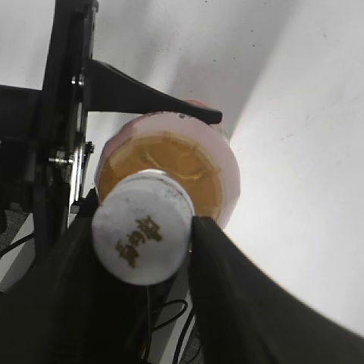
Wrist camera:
The span of the cap at (x=143, y=236) from edge to edge is 2.8cm.
